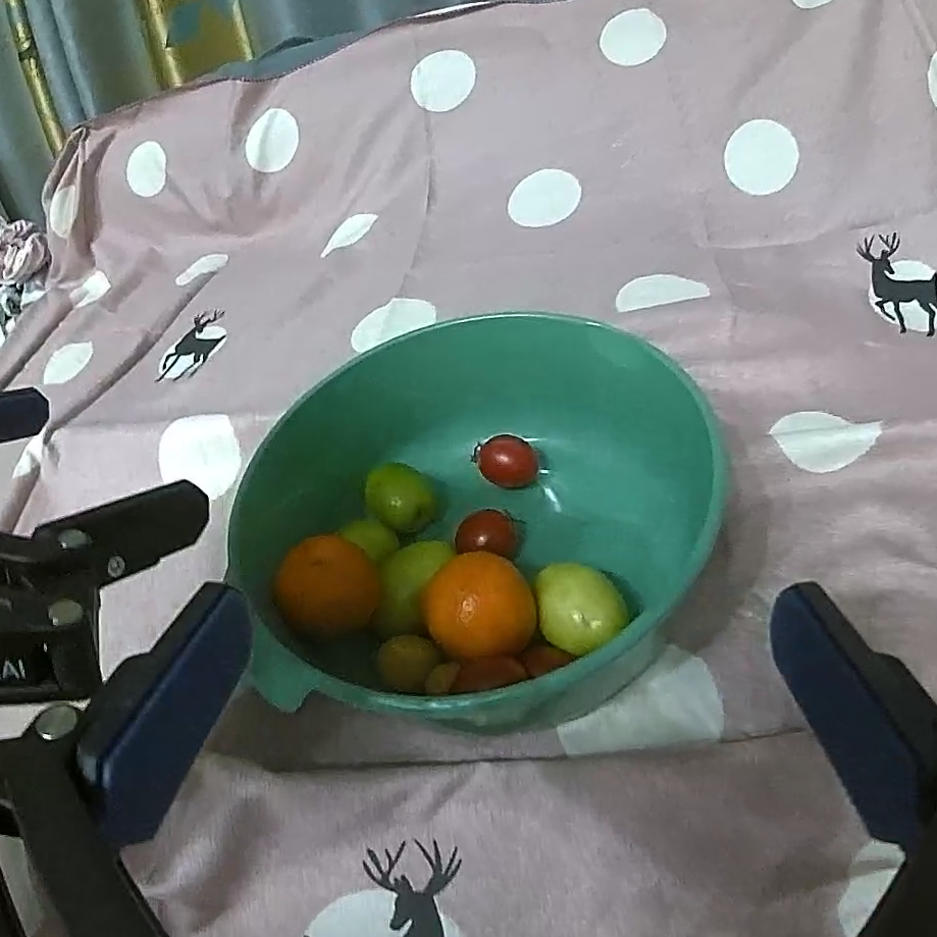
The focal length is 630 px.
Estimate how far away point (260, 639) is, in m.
0.196
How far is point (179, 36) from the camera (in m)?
0.852
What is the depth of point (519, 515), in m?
0.315
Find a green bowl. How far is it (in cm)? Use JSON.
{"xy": [625, 497], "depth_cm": 30.4}
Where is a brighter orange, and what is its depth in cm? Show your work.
Location: (477, 607)
Endpoints: (422, 611), (534, 599)
Size in the image = sqrt((534 - 422)^2 + (611 - 599)^2) = 113 px
True size ≈ 4.4 cm
Depth = focal length * true size / size in the image = 630 * 4.4 / 113 = 24.5 cm
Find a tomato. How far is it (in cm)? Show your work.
Location: (506, 459)
Endpoints: (478, 446), (535, 474)
Size in the image = sqrt((535 - 478)^2 + (474 - 446)^2) = 64 px
True size ≈ 3.2 cm
Depth = focal length * true size / size in the image = 630 * 3.2 / 64 = 31.5 cm
